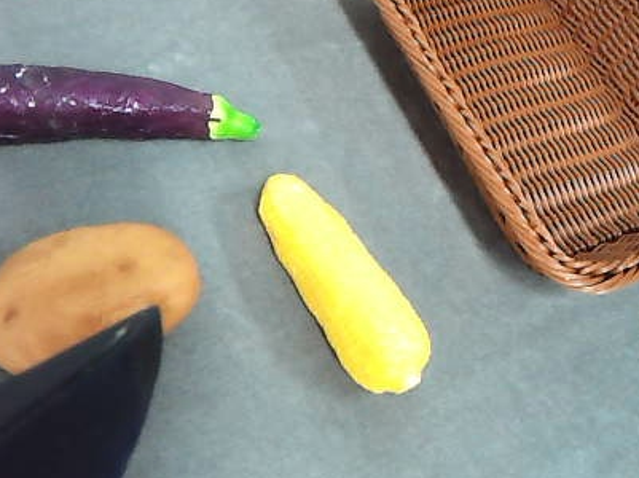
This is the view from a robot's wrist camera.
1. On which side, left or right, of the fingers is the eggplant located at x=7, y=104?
left
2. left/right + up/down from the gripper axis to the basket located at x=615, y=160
0.141 metres to the right and 0.086 metres down
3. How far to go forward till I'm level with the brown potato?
about 0.159 metres
